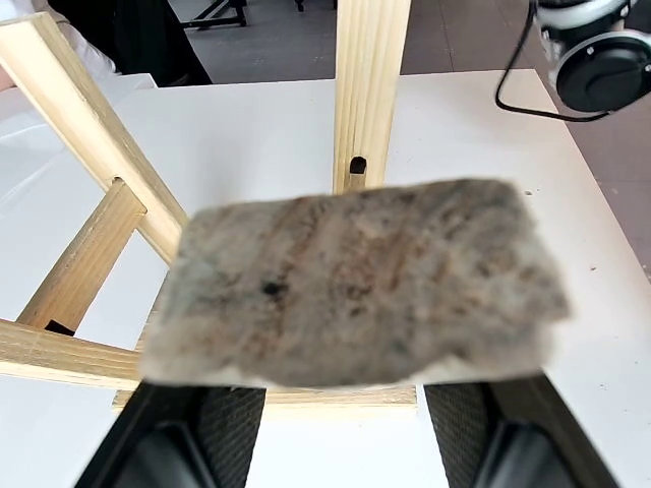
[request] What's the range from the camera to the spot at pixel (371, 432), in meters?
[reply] The spot at pixel (371, 432) sits about 0.225 meters away.
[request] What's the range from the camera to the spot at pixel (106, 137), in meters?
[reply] The spot at pixel (106, 137) sits about 0.152 meters away.
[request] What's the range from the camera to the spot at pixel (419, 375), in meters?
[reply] The spot at pixel (419, 375) sits about 0.053 meters away.
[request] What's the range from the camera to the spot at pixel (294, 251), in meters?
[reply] The spot at pixel (294, 251) sits about 0.065 meters away.
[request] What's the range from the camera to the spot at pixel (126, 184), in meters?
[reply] The spot at pixel (126, 184) sits about 0.173 meters away.
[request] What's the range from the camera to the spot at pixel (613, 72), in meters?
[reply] The spot at pixel (613, 72) sits about 0.246 meters away.
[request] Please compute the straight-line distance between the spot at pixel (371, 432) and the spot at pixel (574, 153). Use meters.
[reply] My estimate is 0.412 meters.
